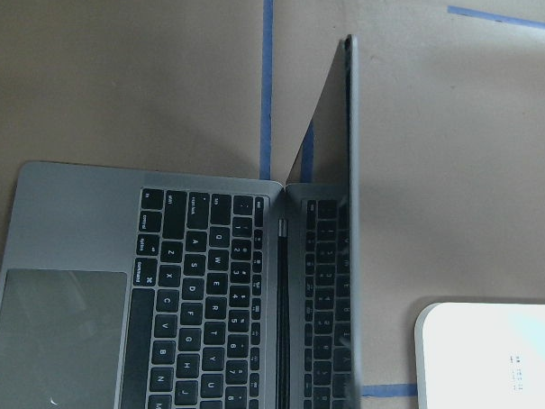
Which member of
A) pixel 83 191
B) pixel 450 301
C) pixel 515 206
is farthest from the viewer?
pixel 515 206

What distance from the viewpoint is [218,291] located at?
33.9cm

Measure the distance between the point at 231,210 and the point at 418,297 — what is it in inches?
7.36

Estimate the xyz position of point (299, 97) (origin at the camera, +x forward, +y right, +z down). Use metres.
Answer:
(0.408, 0.026, -0.104)

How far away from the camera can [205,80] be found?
39.3 centimetres

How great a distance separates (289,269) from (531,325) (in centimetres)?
23.5

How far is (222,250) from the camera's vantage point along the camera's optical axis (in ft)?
1.142

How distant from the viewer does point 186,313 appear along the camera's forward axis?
0.330 metres

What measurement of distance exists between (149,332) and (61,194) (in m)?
0.131

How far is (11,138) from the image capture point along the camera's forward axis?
343mm

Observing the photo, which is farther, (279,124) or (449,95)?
(449,95)

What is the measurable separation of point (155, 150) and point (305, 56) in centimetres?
17.9

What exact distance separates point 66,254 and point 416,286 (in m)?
0.299

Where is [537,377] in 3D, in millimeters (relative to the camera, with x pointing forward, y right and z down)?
(373, 240, 157)

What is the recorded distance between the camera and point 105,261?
0.329 m

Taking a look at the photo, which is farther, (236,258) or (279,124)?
(279,124)

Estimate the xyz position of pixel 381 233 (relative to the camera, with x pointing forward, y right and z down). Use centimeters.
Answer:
(38.7, 10.1, 2.7)

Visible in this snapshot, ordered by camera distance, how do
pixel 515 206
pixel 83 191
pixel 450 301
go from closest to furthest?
pixel 83 191 < pixel 450 301 < pixel 515 206

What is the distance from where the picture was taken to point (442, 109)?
0.439m

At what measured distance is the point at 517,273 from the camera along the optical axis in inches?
15.96

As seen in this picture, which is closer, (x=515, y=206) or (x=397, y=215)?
(x=397, y=215)

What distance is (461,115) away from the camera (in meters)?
0.441

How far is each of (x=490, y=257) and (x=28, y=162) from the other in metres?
0.421
